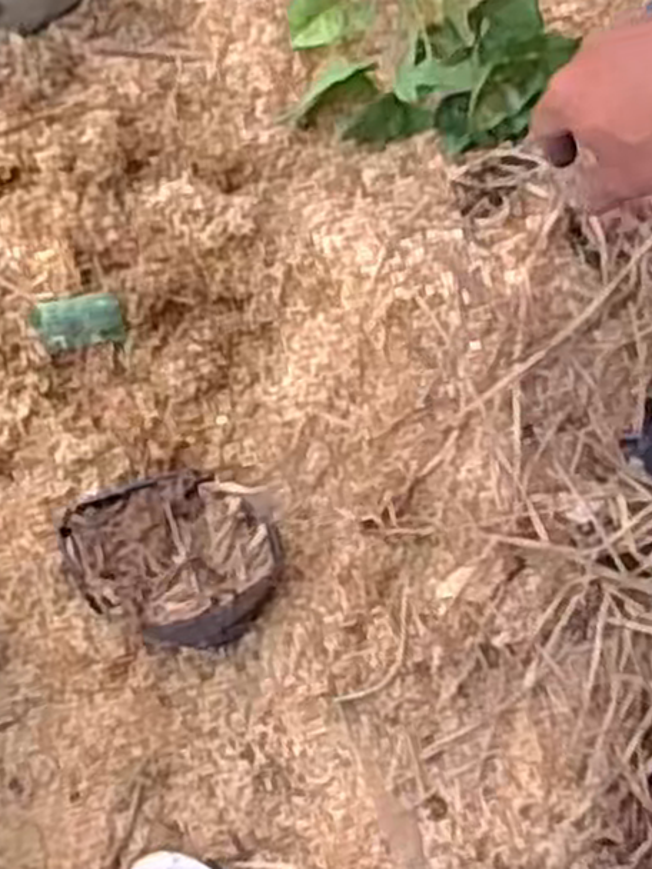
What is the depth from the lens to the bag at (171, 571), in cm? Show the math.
Edge pixels: (62, 559), (284, 559)
Actual size across the line of sight ≈ 14.1 cm
Apparent size = 284 - 62 = 222 px
Focal length ≈ 1140 px
Distance from the camera = focal length · actual size / apparent size = 1140 · 14.1 / 222 = 72.4 cm
